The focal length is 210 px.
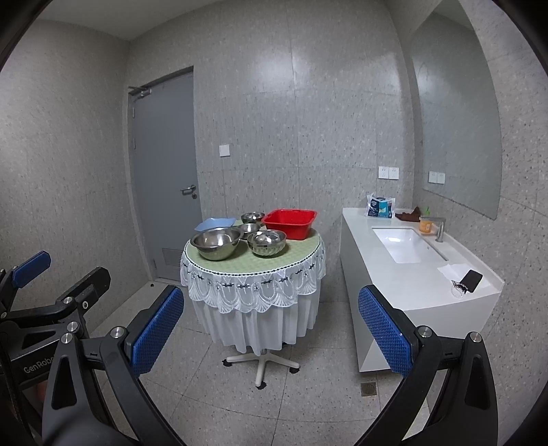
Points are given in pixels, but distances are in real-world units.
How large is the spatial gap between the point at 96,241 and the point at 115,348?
84.95 inches

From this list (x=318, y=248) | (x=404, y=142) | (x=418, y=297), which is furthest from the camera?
(x=404, y=142)

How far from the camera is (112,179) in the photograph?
1.694 meters

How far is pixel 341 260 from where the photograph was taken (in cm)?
153.8

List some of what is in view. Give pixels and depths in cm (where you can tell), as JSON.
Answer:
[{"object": "large bowl", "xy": [216, 243]}, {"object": "phone", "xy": [469, 280]}, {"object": "faucet", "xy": [440, 229], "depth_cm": 90.6}, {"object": "packet", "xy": [380, 208], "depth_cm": 133.1}]

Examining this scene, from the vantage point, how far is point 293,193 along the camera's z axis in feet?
5.176

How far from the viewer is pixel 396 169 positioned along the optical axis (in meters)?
1.345

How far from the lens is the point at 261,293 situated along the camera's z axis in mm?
670

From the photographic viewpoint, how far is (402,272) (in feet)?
2.330

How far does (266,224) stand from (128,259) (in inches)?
75.31

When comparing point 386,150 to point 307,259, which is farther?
point 386,150

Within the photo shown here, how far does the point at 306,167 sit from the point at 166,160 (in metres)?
1.299

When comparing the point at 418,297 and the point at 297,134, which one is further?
the point at 297,134

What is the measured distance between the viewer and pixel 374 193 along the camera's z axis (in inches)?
56.74

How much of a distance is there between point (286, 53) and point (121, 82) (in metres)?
1.819

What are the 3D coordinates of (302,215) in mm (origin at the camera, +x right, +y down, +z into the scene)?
(158, -52, 1024)

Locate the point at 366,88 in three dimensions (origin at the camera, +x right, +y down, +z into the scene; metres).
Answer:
(0.706, -1.017, 1.197)

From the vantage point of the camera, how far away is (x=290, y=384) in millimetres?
1025
